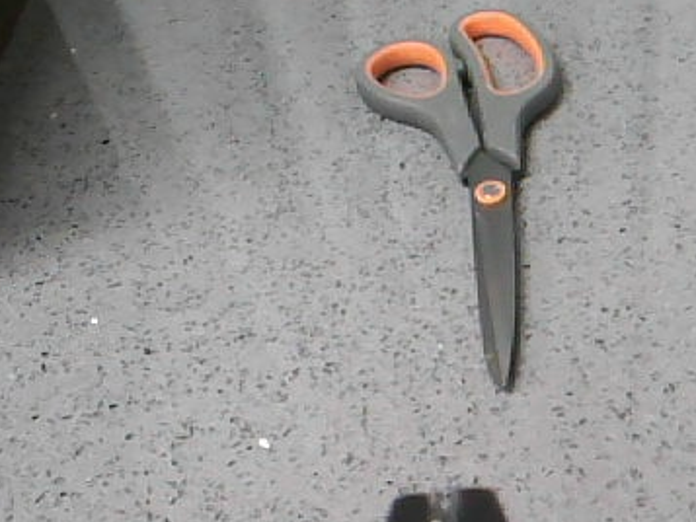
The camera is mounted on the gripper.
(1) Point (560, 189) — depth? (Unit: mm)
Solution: 332 millimeters, roughly.
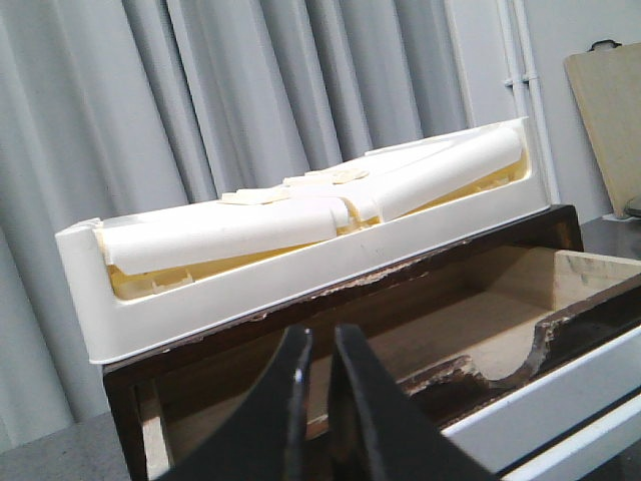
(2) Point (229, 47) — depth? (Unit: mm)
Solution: 812 millimeters, roughly.
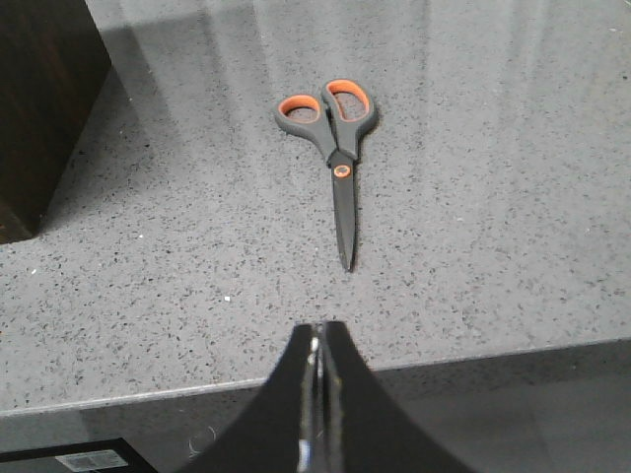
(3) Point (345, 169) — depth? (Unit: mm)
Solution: 325 millimeters, roughly.
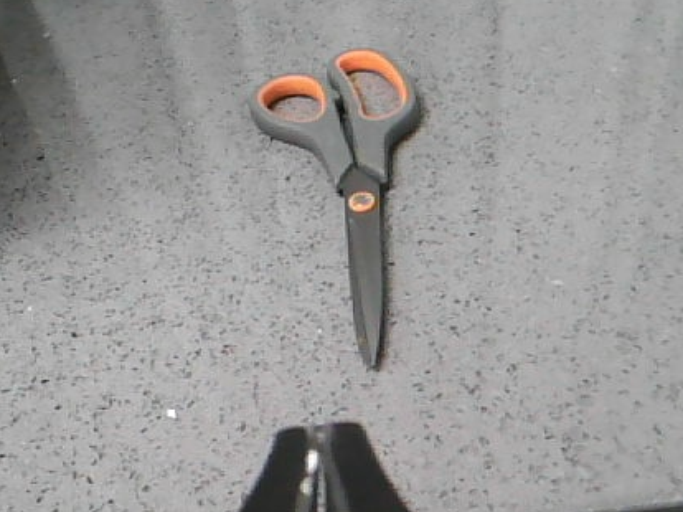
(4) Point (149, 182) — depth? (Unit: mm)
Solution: 370 millimeters, roughly.
